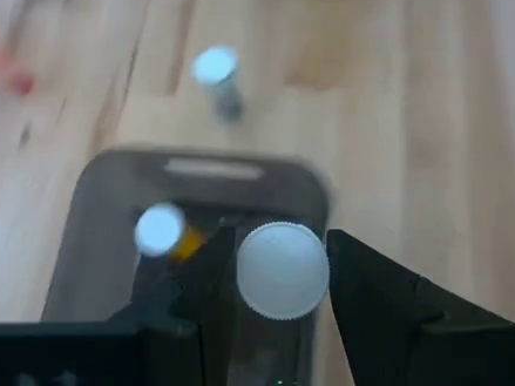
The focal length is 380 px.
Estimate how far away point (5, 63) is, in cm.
29.8
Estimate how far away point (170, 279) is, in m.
0.074
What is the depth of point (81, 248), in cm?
20.2
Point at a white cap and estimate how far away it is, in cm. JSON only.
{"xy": [279, 271], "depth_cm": 10.6}
